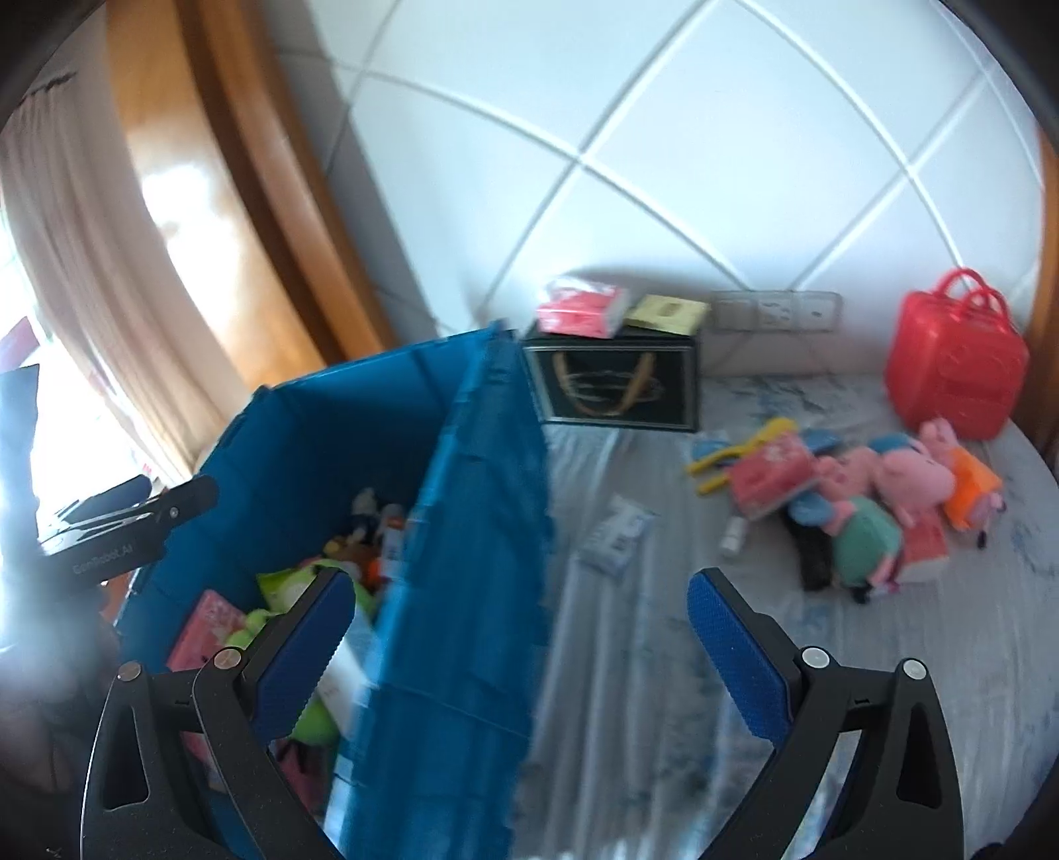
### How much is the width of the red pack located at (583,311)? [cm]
13 cm

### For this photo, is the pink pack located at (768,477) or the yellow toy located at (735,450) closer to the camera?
the pink pack

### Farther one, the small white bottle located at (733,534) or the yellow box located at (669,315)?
the yellow box

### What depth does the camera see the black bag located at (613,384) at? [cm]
64 cm

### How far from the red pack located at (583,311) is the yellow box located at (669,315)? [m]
0.14 m

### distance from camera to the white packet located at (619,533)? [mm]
531 mm

